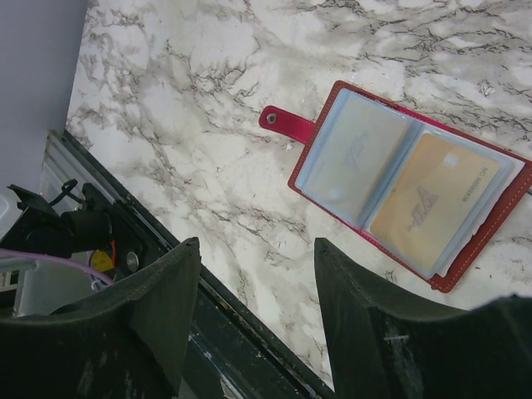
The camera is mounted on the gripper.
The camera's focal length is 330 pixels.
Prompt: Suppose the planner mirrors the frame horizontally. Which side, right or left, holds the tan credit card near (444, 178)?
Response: Left

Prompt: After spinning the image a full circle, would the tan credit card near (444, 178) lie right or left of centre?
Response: Right

